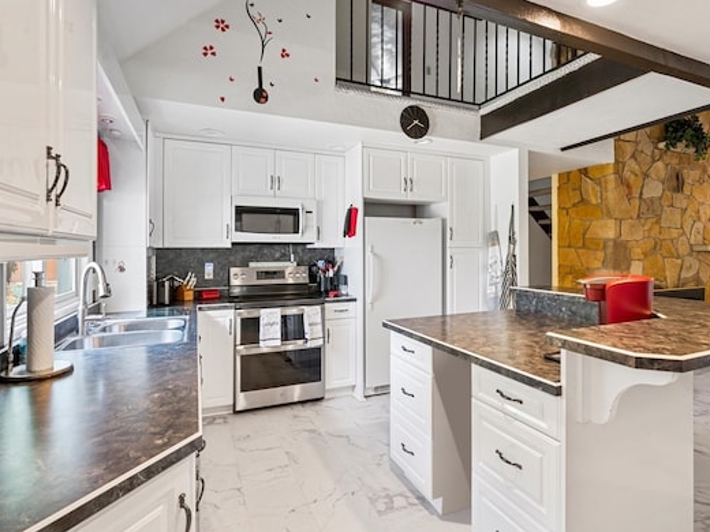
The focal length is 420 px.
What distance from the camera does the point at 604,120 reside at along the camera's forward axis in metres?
3.24

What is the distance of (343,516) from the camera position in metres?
2.15

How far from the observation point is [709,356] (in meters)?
1.06

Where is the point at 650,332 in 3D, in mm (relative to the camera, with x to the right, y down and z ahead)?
(960, 214, 1307)

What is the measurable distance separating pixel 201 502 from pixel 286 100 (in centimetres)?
255

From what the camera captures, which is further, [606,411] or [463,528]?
[463,528]

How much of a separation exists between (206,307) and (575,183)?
14.1 feet

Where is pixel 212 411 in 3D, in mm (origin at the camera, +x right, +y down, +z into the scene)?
(-1136, 1163, 3451)

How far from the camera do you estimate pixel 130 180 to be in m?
3.08

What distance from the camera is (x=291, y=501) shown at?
90.6 inches

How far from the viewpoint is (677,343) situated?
117 centimetres

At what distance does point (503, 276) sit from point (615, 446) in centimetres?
274

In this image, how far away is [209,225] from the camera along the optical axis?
3642 millimetres

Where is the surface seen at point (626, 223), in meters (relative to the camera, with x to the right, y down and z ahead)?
(3.10, -0.49, 4.59)

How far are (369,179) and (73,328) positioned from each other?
7.91 ft

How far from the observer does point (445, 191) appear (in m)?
4.04

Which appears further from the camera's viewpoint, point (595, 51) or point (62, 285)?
point (62, 285)

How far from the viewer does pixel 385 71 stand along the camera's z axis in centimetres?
509

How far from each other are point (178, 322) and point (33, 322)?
125 cm

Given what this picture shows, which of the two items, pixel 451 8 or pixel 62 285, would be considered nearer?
pixel 451 8

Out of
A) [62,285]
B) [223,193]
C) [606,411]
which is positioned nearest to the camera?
[606,411]

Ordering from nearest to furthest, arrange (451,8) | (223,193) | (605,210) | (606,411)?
(606,411)
(451,8)
(223,193)
(605,210)

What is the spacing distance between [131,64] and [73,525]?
2.66 m
